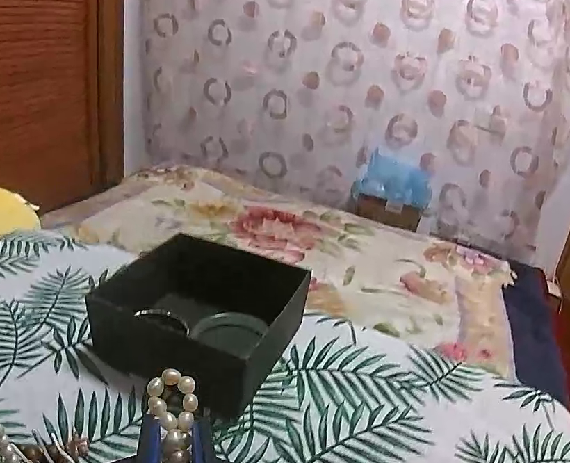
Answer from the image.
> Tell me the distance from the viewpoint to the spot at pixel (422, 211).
1.97 m
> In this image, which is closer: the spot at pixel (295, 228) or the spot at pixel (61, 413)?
the spot at pixel (61, 413)
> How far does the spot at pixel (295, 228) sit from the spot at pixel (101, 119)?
0.76 m
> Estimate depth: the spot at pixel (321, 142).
2.14 m
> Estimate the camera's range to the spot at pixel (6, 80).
0.92 m
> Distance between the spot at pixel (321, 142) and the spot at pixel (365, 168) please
0.25 m
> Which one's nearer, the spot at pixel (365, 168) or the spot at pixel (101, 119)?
the spot at pixel (101, 119)
